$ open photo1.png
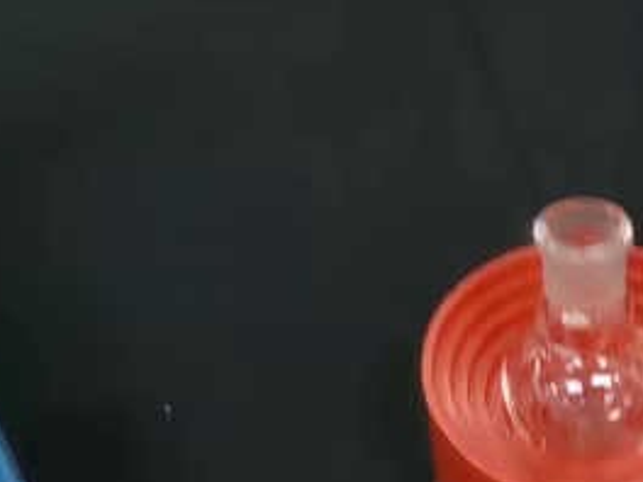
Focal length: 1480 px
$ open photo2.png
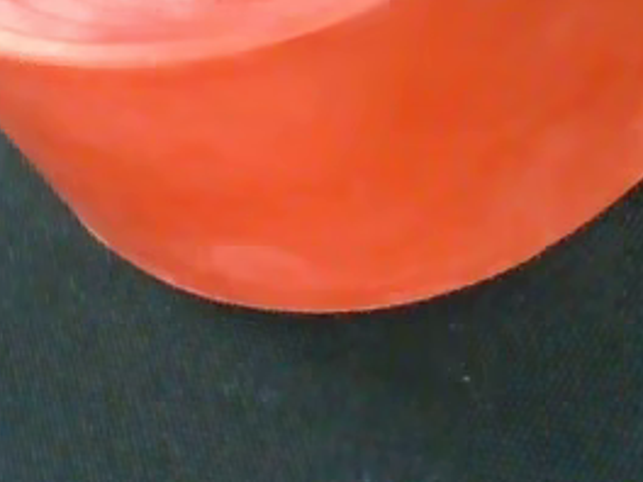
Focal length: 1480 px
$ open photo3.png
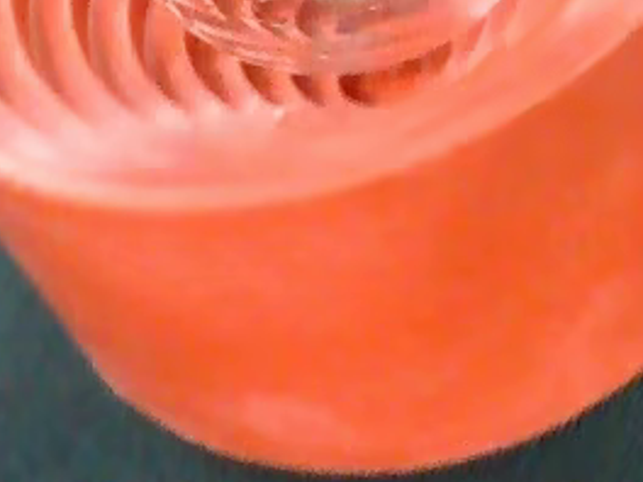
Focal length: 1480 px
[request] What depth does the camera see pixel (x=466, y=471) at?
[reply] About 16 centimeters from the camera.
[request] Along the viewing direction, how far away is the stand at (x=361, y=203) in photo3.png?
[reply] I'd estimate 12 centimeters.
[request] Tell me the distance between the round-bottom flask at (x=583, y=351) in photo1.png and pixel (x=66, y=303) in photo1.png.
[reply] Estimated: 20 centimeters.
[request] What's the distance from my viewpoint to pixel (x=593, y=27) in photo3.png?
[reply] Roughly 13 centimeters.
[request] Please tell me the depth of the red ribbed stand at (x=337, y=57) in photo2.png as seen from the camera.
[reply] Roughly 13 centimeters from the viewpoint.
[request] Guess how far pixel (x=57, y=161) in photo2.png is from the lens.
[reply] 15 centimeters.
